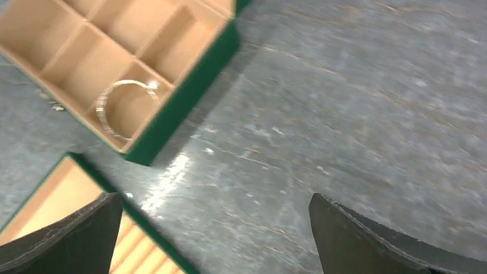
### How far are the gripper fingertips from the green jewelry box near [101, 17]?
33.2 cm

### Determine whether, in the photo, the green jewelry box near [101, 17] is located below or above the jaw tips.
above

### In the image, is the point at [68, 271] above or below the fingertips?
below

